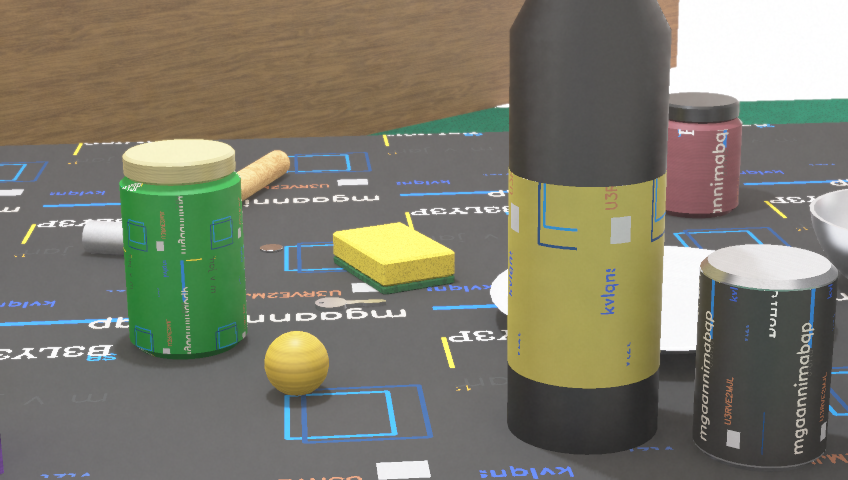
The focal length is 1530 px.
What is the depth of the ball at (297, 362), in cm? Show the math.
Physical size ≈ 3.8 cm
Edges: (274, 386), (318, 341)
Size in pixels = √((318 − 274)² + (386 − 341)²) = 63 px
Distance = focal length × physical size ÷ size in pixels = 1530 × 3.8 ÷ 63 = 92.3 cm
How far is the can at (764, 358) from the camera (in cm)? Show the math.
Physical size ≈ 12.5 cm
Edges: (760, 471), (769, 245)
Size in pixels = √((769 − 760)² + (471 − 245)²) = 226 px
Distance = focal length × physical size ÷ size in pixels = 1530 × 12.5 ÷ 226 = 84.6 cm
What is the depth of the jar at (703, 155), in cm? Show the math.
Physical size ≈ 11.1 cm
Edges: (702, 217), (706, 92)
Size in pixels = √((706 − 702)² + (217 − 92)²) = 125 px
Distance = focal length × physical size ÷ size in pixels = 1530 × 11.1 ÷ 125 = 135.9 cm
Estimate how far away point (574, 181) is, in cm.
81.4
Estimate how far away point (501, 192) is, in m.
1.419
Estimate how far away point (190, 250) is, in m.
0.981
